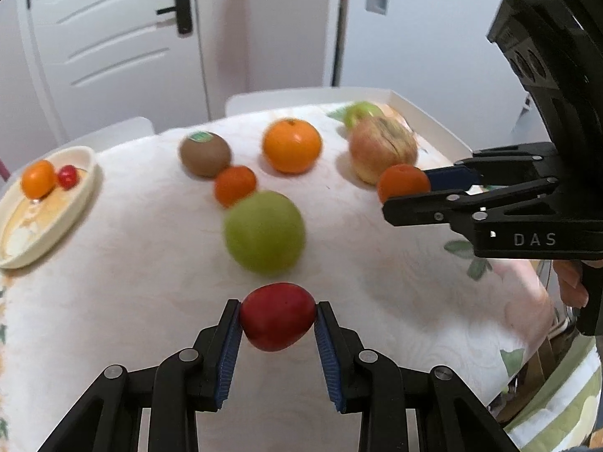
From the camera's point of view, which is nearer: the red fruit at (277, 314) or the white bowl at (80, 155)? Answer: red fruit
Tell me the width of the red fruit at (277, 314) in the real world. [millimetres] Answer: 34
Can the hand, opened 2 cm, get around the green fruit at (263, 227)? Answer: nope
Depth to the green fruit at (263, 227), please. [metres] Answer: 0.148
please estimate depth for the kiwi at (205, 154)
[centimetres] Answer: 22.3
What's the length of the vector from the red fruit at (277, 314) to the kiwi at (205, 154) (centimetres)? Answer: 17.6
